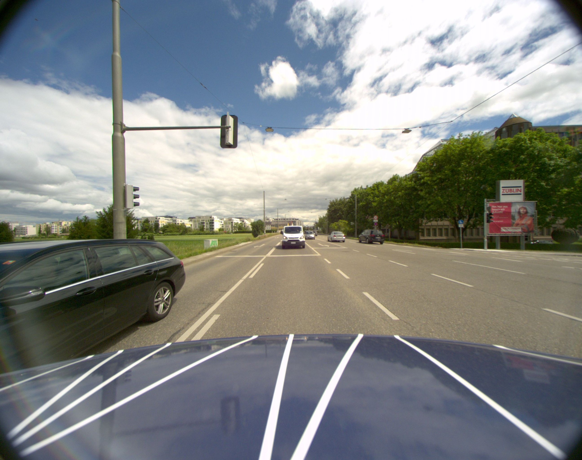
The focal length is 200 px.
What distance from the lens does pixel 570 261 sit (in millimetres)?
11514

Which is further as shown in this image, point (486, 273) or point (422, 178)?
point (422, 178)

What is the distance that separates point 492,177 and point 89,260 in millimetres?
31655

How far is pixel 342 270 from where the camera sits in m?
8.21

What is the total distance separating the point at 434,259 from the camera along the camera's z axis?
11.5 metres

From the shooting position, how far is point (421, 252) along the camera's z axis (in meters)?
15.2

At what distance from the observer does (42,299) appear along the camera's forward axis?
234cm

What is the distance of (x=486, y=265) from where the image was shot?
9.45 meters

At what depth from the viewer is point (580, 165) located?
17881 millimetres

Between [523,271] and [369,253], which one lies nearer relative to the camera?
[523,271]

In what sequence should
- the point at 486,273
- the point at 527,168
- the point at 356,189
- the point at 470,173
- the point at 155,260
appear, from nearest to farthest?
the point at 155,260 → the point at 486,273 → the point at 527,168 → the point at 470,173 → the point at 356,189

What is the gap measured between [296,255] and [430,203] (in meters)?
22.2

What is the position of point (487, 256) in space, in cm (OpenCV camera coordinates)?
(1271, 157, 1333)

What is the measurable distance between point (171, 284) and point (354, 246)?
1826 cm

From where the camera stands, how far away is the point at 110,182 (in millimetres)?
7156

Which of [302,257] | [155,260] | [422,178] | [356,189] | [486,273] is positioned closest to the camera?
[155,260]

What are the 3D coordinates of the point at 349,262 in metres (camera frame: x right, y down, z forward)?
(2.95, 1.53, 10.44)

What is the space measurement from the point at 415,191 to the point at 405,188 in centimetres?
175

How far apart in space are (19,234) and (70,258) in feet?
108

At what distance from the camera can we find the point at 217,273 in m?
8.18

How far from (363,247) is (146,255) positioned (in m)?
18.2

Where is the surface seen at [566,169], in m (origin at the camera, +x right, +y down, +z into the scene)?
(24.51, -5.58, 18.28)

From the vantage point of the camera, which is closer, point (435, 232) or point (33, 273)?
point (33, 273)
